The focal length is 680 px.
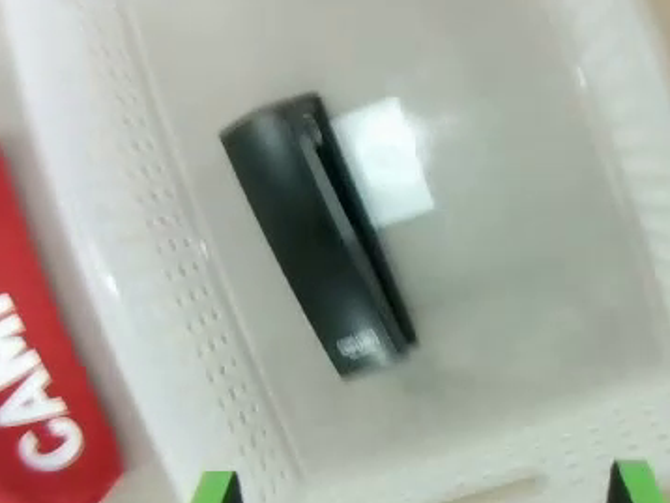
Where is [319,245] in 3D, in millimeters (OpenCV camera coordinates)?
(-6, -2, 254)

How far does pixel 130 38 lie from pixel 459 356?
21.7 centimetres

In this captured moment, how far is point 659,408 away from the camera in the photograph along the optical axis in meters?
0.246

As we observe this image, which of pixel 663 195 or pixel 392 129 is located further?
pixel 392 129

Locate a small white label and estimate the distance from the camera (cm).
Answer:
[388,158], 29.1 cm

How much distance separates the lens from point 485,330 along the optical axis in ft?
0.953

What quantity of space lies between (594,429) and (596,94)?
0.456 feet

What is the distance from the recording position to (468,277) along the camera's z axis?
289 mm

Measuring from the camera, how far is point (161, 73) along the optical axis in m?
0.312

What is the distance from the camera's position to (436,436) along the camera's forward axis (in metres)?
0.300

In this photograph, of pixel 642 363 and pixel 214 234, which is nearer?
pixel 642 363

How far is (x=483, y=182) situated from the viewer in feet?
0.927

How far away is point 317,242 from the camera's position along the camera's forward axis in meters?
0.254

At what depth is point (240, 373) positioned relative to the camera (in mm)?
310

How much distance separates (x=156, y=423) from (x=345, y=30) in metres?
0.181

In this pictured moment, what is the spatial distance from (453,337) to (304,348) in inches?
2.72

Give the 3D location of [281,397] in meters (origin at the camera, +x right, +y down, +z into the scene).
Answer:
(-0.026, 0.069, 0.316)

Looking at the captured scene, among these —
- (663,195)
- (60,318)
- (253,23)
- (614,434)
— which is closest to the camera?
(663,195)
